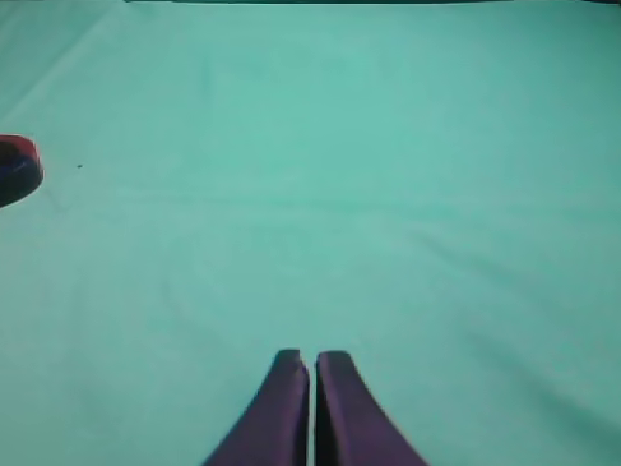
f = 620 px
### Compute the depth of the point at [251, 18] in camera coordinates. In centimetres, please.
Somewhere near 64.2 centimetres.

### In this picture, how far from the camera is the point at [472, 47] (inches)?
That's 22.0 inches.

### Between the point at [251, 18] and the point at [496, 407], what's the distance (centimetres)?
Somewhere around 49.6 centimetres.

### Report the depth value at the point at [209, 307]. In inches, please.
About 12.6 inches from the camera.

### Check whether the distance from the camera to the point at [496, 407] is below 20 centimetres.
no

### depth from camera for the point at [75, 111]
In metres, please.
About 0.494 metres.

